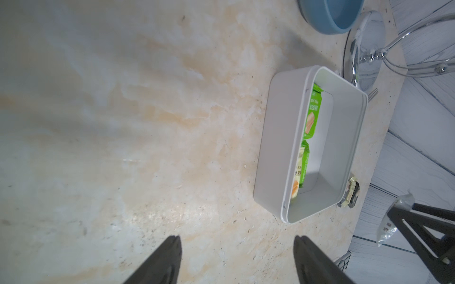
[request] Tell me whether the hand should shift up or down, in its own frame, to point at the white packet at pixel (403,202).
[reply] down
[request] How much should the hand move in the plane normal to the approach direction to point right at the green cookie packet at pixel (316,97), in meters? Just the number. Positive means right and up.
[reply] 0.128, 0.044
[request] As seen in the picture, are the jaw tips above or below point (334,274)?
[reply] above
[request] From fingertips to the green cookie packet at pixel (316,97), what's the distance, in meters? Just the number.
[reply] 0.226
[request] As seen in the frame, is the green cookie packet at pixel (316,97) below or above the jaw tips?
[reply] above
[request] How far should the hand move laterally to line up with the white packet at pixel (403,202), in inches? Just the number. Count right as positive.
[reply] 9.2
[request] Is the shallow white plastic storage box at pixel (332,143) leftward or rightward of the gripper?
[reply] right
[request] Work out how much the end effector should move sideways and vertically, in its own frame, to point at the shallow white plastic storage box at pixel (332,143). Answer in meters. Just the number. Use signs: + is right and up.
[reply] 0.189, -0.039
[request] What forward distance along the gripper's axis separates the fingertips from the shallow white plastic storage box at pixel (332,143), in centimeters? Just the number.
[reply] 20.5
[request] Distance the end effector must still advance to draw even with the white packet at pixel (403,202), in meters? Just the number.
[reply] 0.098
